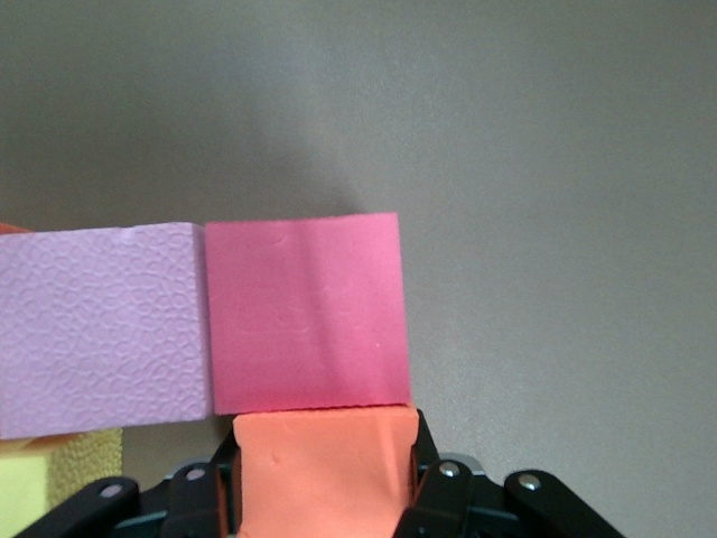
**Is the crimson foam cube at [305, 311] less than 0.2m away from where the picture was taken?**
Yes.

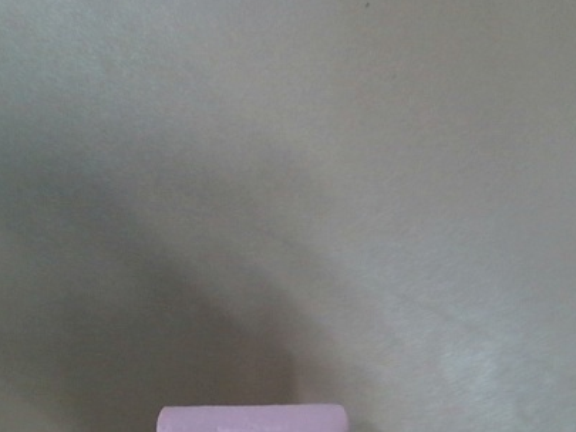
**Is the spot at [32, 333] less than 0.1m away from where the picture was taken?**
No.

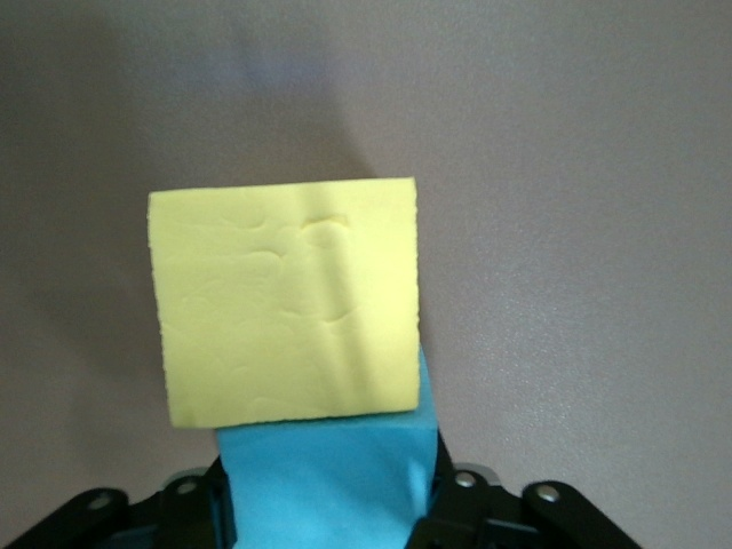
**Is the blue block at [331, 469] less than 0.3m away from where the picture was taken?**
Yes.

